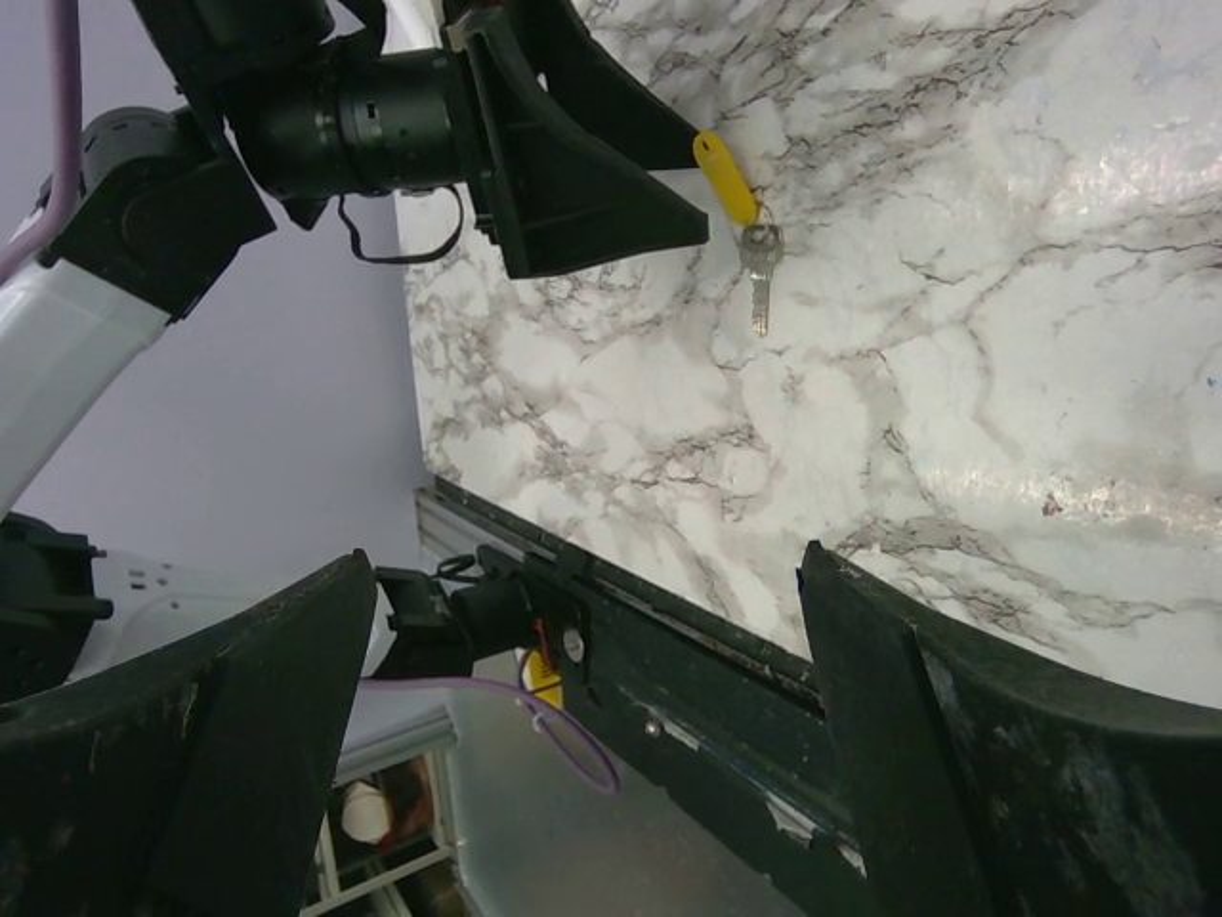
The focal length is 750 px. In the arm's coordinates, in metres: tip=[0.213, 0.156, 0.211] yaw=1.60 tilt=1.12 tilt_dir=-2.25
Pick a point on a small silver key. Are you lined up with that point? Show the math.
Small silver key: pixel (760, 247)
Going straight down, the gripper lands at: (1092, 440)
Error right in the image ≈ -0.160 m
Error up in the image ≈ 0.068 m
Image right, in the arm's axes = (cos(yaw), sin(yaw)) = (cos(1.60), sin(1.60)) = (-0.029, 1.000)
Image up, in the arm's axes = (-sin(yaw), cos(yaw)) = (-1.000, -0.029)
Move = error right × image right + error up × image up = -0.160 × (-0.029, 1.000) + 0.068 × (-1.000, -0.029) = (-0.063, -0.162) m
New position = tip + move = (0.213, 0.156) + (-0.063, -0.162) = (0.150, -0.006) m
Length of the move = √((-0.063)² + (-0.162)²) = 0.174 m
Lined up (within 0.02 m)? 0.174 ≥ 0.02, so no
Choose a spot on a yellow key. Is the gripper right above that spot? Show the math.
Yellow key: pixel (711, 151)
Going straight down, the gripper lands at: (1092, 440)
Error right in the image ≈ -0.182 m
Error up in the image ≈ 0.113 m
Image right, in the arm's axes = (cos(yaw), sin(yaw)) = (cos(1.60), sin(1.60)) = (-0.029, 1.000)
Image up, in the arm's axes = (-sin(yaw), cos(yaw)) = (-1.000, -0.029)
Move = error right × image right + error up × image up = -0.182 × (-0.029, 1.000) + 0.113 × (-1.000, -0.029) = (-0.108, -0.185) m
New position = tip + move = (0.213, 0.156) + (-0.108, -0.185) = (0.105, -0.029) m
Length of the move = √((-0.108)² + (-0.185)²) = 0.214 m
Lined up (within 0.02 m)? 0.214 ≥ 0.02, so no
